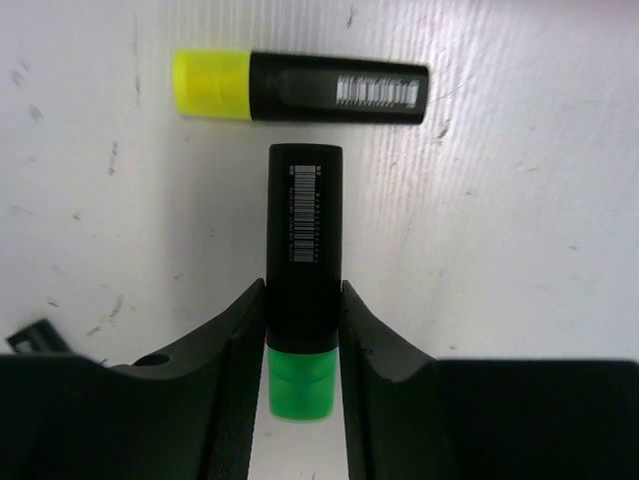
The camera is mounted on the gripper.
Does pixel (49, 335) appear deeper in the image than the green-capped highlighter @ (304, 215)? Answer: Yes
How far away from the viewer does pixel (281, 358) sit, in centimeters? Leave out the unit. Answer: 14.0
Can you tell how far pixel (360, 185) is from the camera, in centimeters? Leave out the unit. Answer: 18.2
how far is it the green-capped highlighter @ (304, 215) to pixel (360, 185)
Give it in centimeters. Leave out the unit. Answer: 6.1
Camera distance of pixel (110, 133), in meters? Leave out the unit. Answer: 0.182
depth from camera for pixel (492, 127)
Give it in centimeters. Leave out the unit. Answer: 17.1
